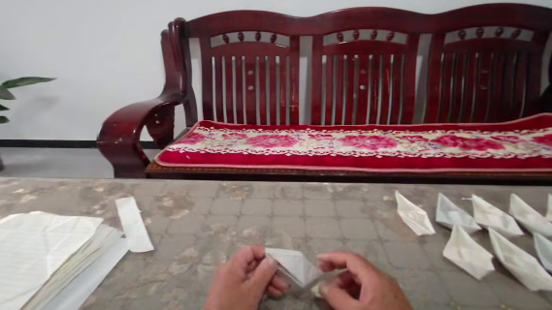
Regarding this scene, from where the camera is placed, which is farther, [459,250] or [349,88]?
[349,88]

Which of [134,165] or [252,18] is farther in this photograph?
[252,18]

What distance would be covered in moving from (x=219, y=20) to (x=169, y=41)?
0.834 ft

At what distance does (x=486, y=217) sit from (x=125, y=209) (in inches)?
24.59

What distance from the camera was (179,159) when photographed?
100.0cm

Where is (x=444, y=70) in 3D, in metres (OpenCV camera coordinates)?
(0.726, -0.487, 1.285)

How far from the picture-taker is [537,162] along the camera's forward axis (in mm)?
970

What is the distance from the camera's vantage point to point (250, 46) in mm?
1249

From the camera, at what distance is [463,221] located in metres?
0.520

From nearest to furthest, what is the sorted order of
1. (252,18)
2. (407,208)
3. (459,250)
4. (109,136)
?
1. (459,250)
2. (407,208)
3. (109,136)
4. (252,18)

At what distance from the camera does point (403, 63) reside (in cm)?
129.5

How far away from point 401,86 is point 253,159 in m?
0.827

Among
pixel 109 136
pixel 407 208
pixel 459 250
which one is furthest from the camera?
pixel 109 136

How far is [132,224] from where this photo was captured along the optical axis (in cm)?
54.4

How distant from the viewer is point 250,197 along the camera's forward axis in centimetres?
61.0

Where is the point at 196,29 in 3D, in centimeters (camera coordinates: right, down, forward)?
(-36.1, -75.7, 129.4)

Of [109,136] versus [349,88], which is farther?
[349,88]

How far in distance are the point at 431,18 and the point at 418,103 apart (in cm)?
46.9

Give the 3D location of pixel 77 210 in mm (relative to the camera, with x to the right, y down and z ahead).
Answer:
(-373, 136, 584)

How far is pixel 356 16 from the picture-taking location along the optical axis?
47.07 inches

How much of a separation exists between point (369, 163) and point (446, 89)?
0.705 meters

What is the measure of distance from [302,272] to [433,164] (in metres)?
0.727

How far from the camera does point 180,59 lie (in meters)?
1.272
